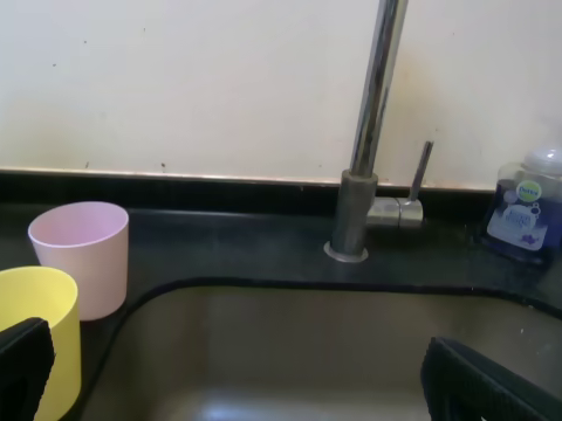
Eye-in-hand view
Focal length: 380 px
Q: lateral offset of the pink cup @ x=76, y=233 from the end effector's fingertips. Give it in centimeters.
Left: 14.4 cm

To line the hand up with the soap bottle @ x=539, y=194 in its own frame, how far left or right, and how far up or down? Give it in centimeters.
Right: 31.7 cm, down: 10.1 cm

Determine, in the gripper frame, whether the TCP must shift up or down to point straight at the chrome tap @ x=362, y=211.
Down

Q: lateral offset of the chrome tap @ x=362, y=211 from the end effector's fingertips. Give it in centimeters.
Right: 12.2 cm

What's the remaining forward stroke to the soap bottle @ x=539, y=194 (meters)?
0.301 m

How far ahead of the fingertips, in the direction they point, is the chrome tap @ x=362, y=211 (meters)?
0.275 m

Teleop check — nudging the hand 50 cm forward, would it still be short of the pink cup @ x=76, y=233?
No

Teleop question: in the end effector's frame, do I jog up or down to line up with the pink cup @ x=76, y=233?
Down

